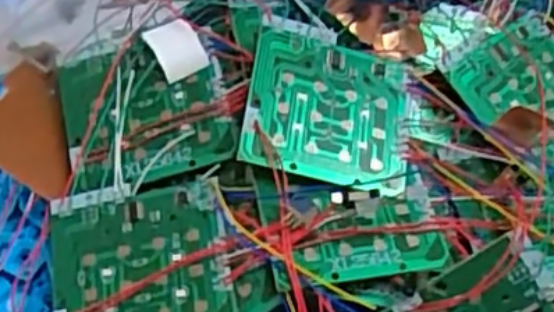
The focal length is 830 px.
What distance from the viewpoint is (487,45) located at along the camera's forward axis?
40.1 cm

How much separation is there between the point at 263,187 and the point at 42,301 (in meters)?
0.111

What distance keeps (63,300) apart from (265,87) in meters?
0.119

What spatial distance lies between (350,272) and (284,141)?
6.0 cm

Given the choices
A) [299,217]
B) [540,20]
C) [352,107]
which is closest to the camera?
[299,217]

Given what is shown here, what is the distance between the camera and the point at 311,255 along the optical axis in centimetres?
32.9

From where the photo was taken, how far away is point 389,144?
0.360 m

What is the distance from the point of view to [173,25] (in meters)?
0.384

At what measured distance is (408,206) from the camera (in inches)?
13.71

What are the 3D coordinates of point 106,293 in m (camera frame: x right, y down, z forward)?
(-0.068, 0.055, 0.344)

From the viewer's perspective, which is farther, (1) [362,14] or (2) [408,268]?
(1) [362,14]

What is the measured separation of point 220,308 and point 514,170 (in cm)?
14.3

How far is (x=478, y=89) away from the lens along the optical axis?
389 mm

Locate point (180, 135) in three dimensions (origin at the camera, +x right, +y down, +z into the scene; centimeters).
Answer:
(-4.2, -0.9, 36.8)

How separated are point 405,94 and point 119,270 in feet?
0.480

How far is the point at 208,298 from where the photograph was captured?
336 mm

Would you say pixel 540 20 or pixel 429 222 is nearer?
pixel 429 222

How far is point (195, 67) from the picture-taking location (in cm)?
38.2

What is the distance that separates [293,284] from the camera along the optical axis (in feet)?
1.062

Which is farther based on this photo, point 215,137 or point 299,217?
point 215,137

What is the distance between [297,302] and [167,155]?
0.090 meters

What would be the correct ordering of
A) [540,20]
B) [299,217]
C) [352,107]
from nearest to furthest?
[299,217], [352,107], [540,20]

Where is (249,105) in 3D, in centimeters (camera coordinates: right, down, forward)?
(-1.1, -2.2, 35.4)
